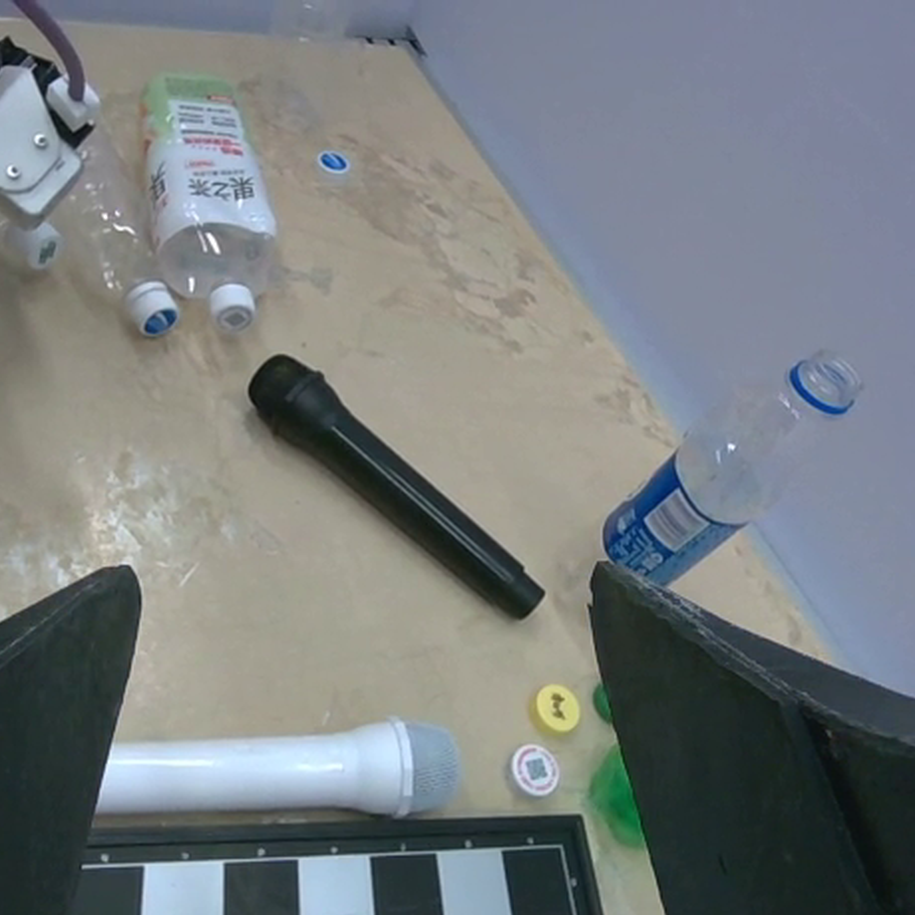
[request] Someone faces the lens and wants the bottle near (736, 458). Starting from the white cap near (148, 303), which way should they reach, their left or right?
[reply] Left
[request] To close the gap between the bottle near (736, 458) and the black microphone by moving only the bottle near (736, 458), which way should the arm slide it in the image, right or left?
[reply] Left
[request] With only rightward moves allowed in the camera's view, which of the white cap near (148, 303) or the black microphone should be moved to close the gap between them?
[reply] The white cap
